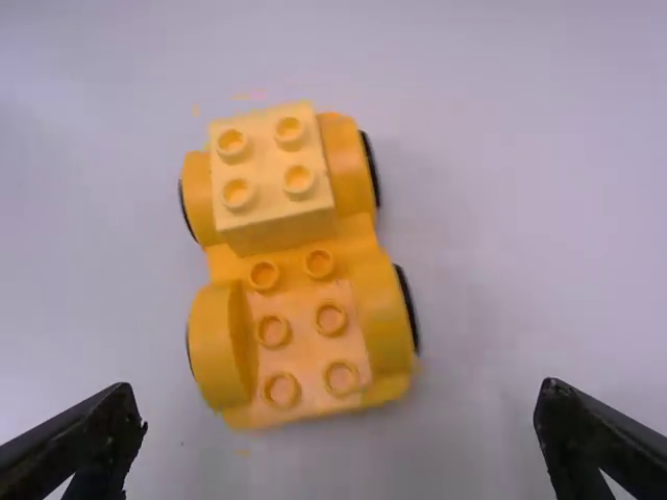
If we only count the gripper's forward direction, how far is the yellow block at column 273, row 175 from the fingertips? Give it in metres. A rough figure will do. 0.04 m.
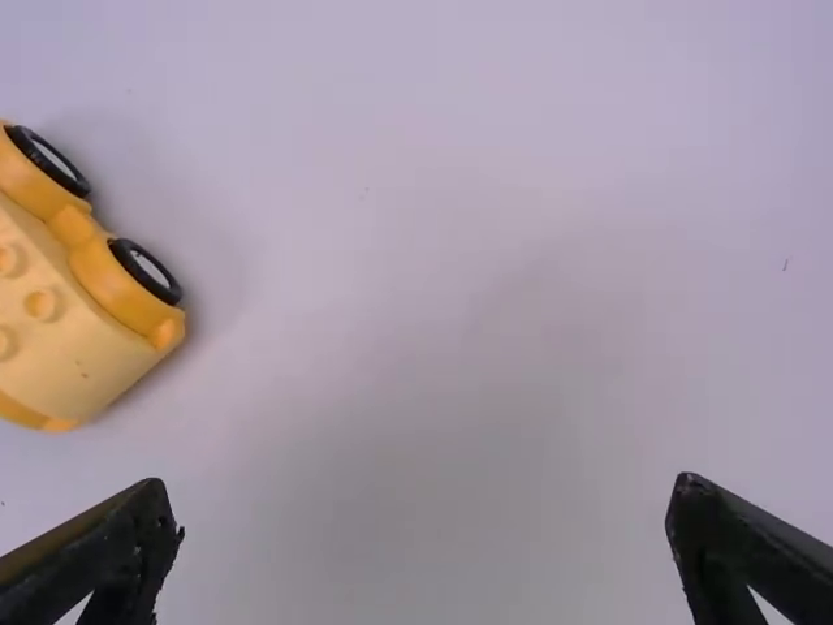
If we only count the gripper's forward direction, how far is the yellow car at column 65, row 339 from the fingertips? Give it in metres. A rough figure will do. 0.05 m.
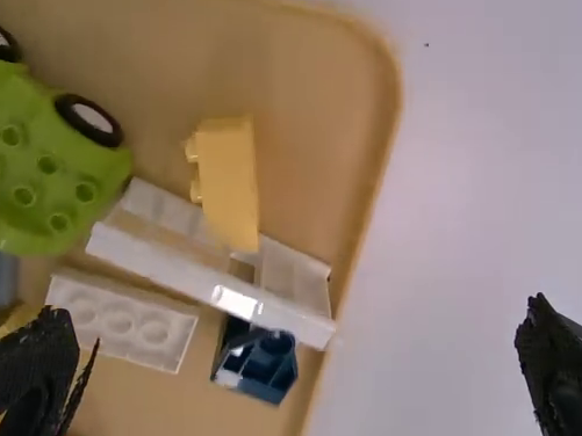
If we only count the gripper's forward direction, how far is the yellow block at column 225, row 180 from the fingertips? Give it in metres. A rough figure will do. 0.08 m.
